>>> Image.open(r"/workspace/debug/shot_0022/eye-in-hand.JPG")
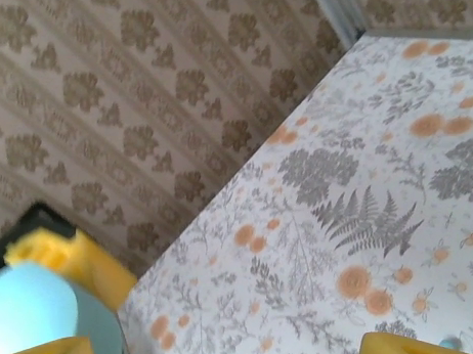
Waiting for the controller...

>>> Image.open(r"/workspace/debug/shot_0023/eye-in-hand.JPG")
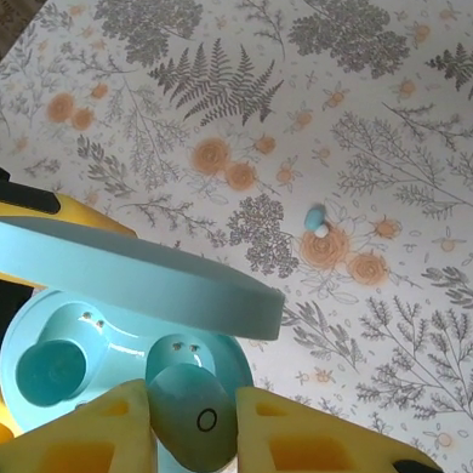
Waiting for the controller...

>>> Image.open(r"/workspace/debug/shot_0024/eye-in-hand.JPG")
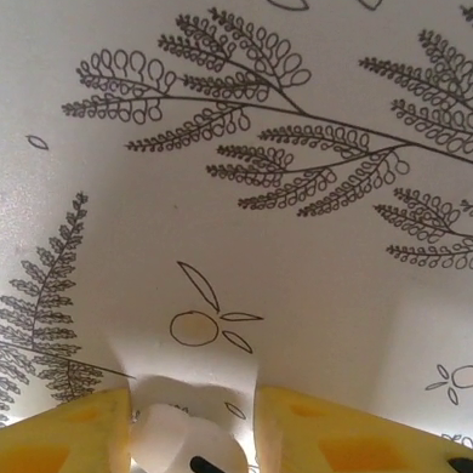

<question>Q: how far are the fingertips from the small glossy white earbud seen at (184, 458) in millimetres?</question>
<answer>10 mm</answer>
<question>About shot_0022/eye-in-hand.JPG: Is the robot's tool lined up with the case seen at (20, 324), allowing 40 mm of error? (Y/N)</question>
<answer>N</answer>
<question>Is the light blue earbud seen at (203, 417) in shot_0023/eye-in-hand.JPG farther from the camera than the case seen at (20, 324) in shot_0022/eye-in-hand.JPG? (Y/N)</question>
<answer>N</answer>
